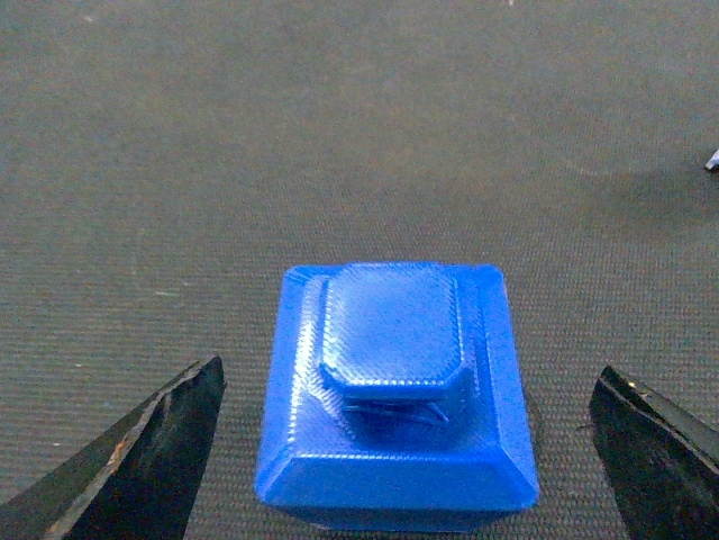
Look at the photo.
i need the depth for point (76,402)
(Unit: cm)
15.1 cm

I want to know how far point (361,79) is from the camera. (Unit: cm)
25.1 cm

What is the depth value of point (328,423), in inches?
3.0 in

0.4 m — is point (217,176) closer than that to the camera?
Yes

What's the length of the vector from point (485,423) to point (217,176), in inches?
7.0 in

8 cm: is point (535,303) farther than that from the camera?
Yes

